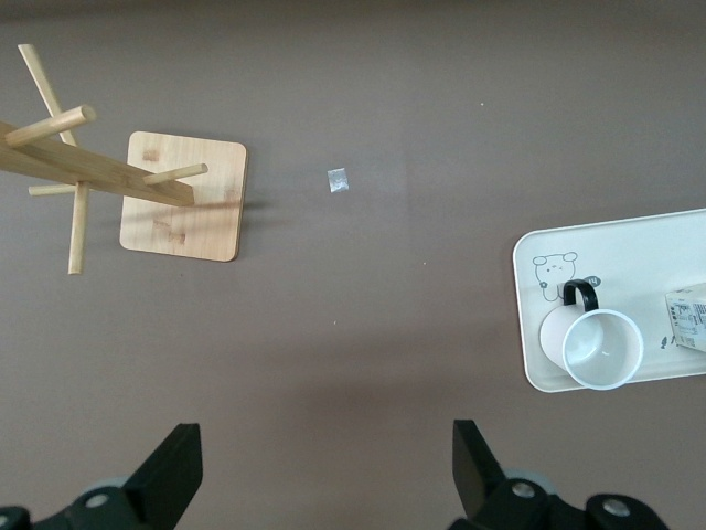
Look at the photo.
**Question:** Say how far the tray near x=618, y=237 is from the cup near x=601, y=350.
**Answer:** 15.3 centimetres

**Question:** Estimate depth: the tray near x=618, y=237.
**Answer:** 56.7 centimetres

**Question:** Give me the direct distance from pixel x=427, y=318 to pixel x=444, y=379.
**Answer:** 8.7 centimetres

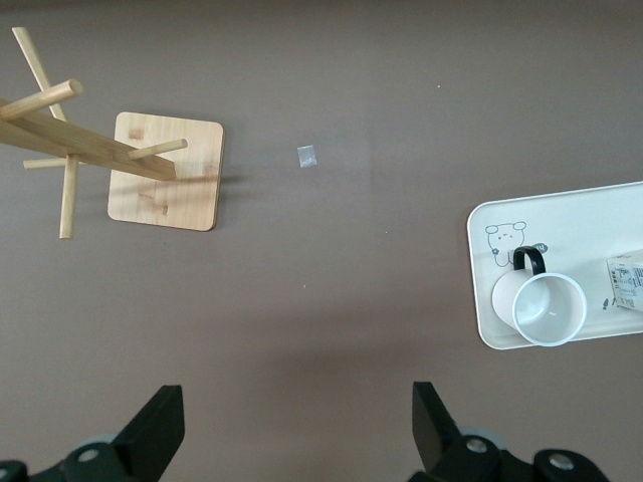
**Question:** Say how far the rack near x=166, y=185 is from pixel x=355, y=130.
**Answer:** 29.1 centimetres

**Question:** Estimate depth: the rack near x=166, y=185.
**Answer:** 57.7 centimetres

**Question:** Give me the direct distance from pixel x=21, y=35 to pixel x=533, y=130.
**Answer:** 60.5 centimetres

